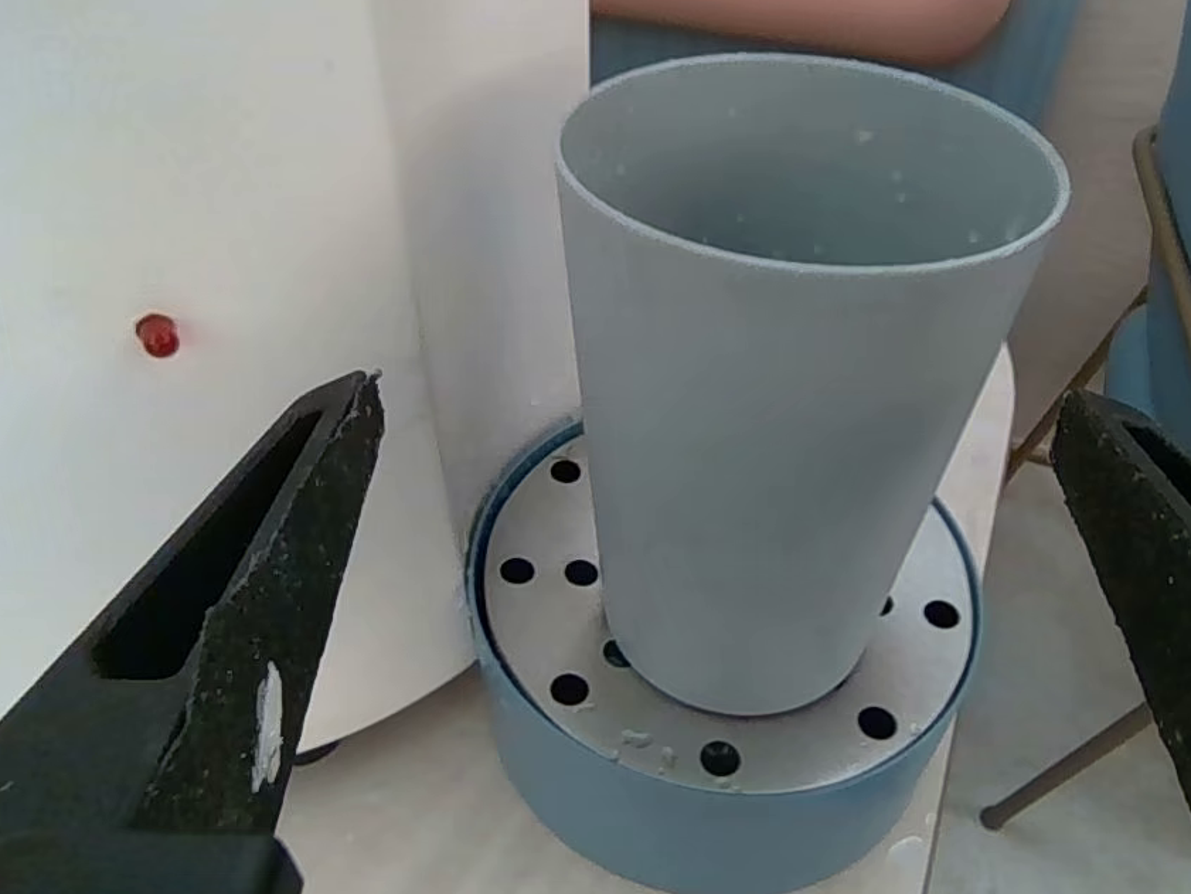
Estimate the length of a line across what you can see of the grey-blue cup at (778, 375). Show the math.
Real size ≈ 6.7 cm
Edges: (570, 281), (950, 453)
Apparent size = sqrt((950 - 570)^2 + (453 - 281)^2) = 417 px
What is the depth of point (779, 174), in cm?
17.4
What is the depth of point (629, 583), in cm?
17.6
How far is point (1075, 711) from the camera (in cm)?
105.1
